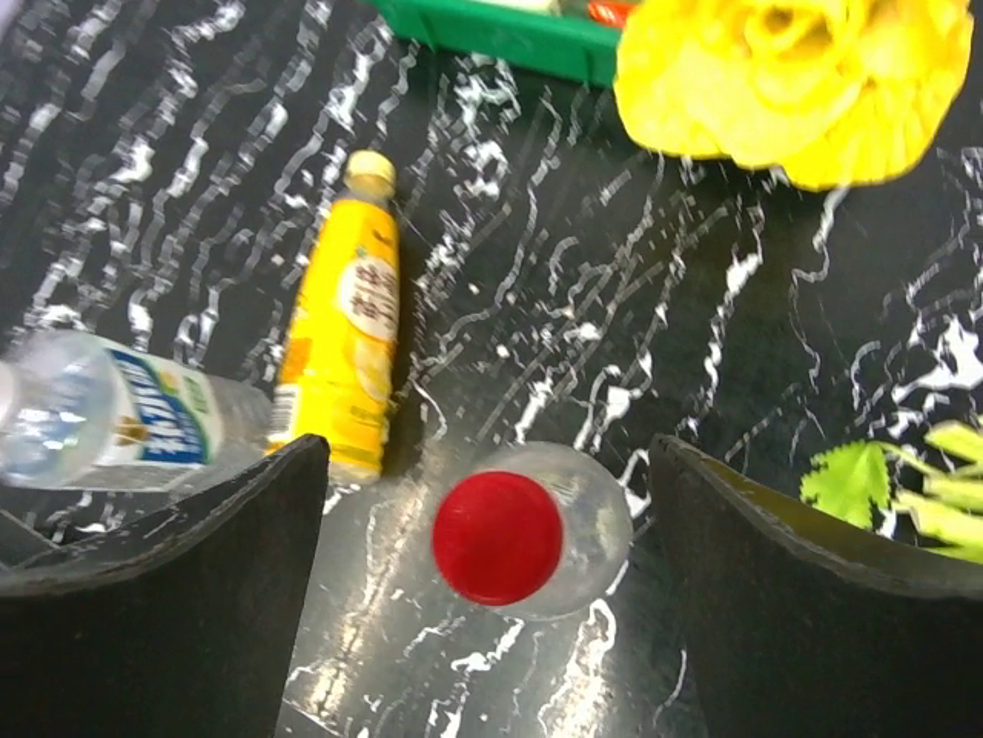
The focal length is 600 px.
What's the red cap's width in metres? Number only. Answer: 0.031
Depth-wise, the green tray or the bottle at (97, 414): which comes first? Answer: bottle
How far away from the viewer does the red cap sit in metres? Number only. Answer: 0.140
